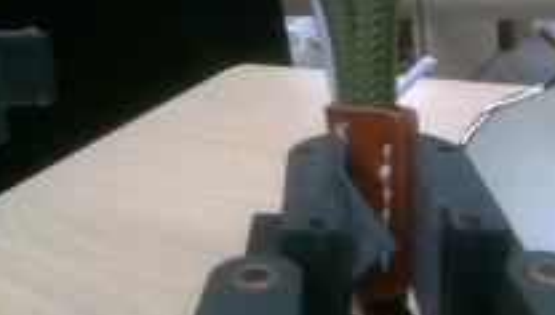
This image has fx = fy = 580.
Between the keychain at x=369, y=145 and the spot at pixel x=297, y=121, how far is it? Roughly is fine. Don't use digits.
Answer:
Forty-six centimetres
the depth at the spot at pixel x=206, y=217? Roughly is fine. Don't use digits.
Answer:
Forty-three centimetres
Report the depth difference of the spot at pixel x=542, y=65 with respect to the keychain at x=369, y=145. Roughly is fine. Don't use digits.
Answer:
Two hundred two centimetres
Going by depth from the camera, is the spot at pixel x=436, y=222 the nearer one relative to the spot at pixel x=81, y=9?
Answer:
Yes
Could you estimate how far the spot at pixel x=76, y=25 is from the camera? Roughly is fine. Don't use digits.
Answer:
One hundred eight centimetres
